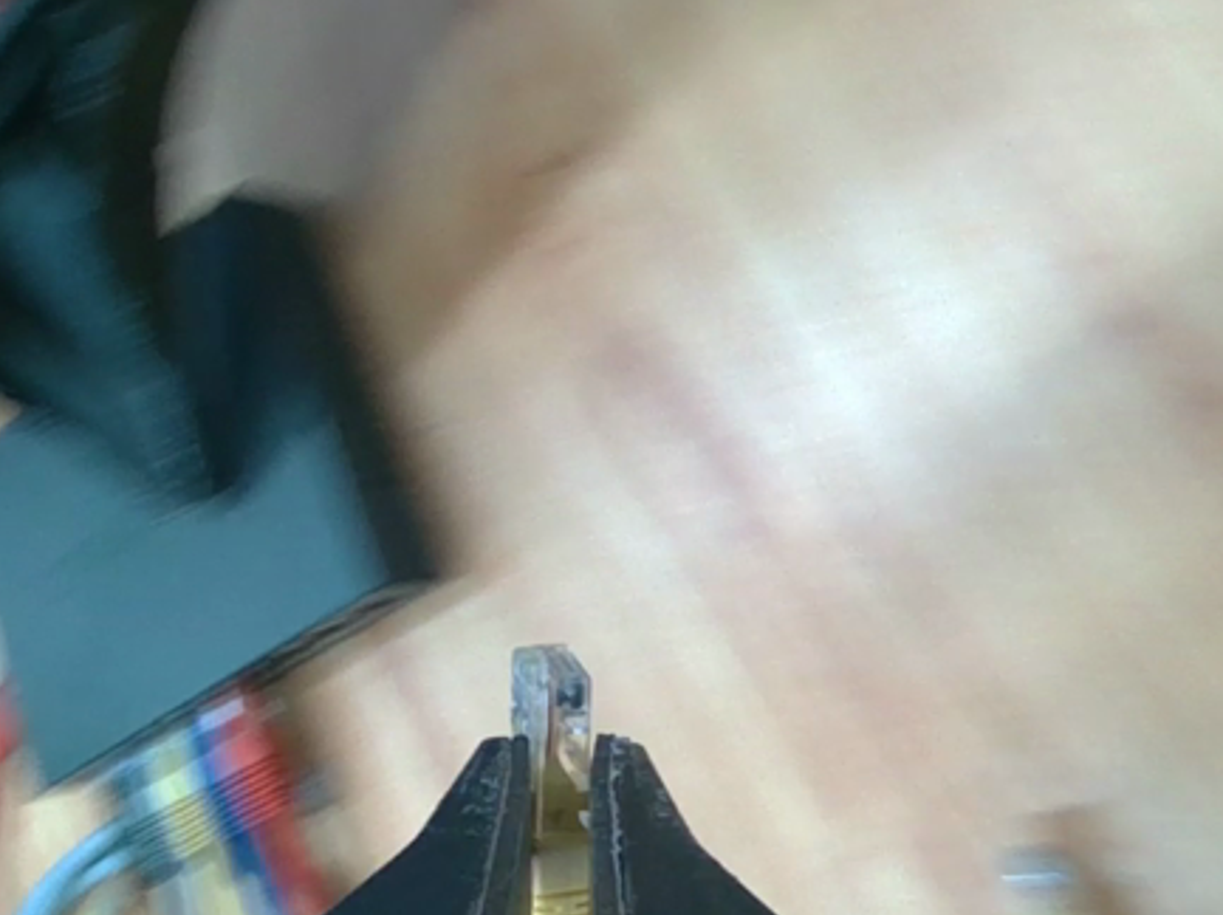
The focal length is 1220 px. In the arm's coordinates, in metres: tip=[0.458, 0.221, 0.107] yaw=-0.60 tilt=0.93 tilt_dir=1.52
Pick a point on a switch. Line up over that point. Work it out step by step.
Switch: pixel (173, 560)
Spot straight below the gripper: (843, 663)
Offset right in the picture: about -0.166 m
Offset up in the picture: about 0.012 m
Picture right, in the arm's axes = (cos(yaw), sin(yaw)) = (cos(-0.60), sin(-0.60)) = (0.825, -0.565)
Picture up, in the arm's axes = (-sin(yaw), cos(yaw)) = (0.565, 0.825)
Move = offset right * picture right + offset up * picture up = -0.166 * (0.825, -0.565) + 0.012 * (0.565, 0.825) = (-0.130, 0.104) m
Target = tip + move = (0.458, 0.221) + (-0.130, 0.104) = (0.328, 0.325) m
Length of the move = sqrt((-0.130)^2 + 0.104^2) = 0.166 m
Lined up to begin with (within 0.02 m)? 0.166 >= 0.02, so no
